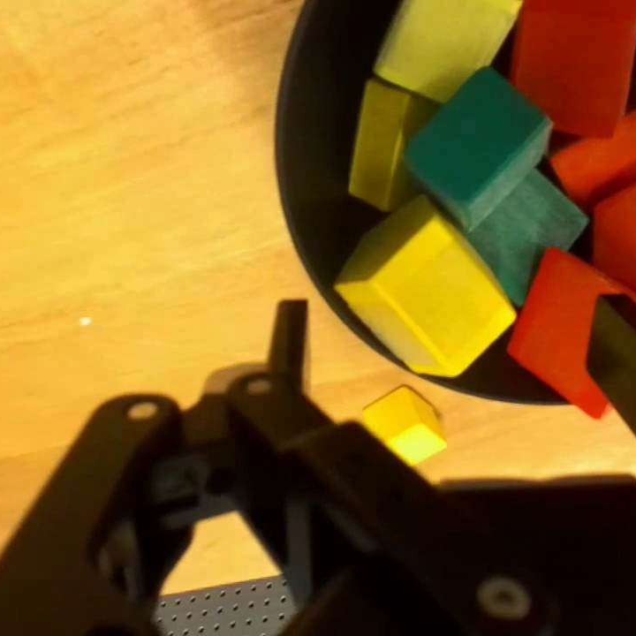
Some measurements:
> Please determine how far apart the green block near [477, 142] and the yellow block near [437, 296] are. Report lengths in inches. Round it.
roughly 2 in
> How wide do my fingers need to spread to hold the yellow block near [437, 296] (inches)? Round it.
Something like 2 in.
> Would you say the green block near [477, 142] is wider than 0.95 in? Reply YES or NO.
YES
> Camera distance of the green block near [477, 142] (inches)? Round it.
Maybe 7 in.
